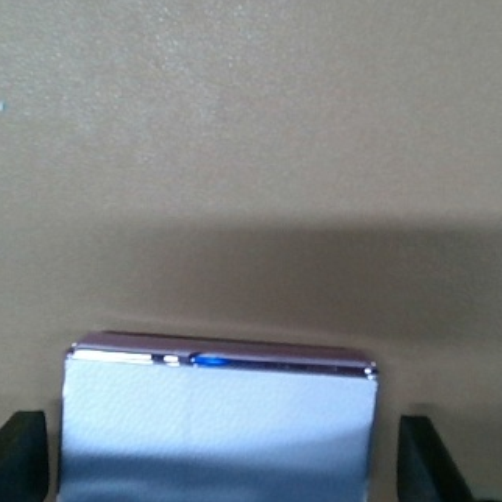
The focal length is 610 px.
**How far should you strafe to line up with the phone located at 219,474? [centimetres]**
0.1 centimeters to the left

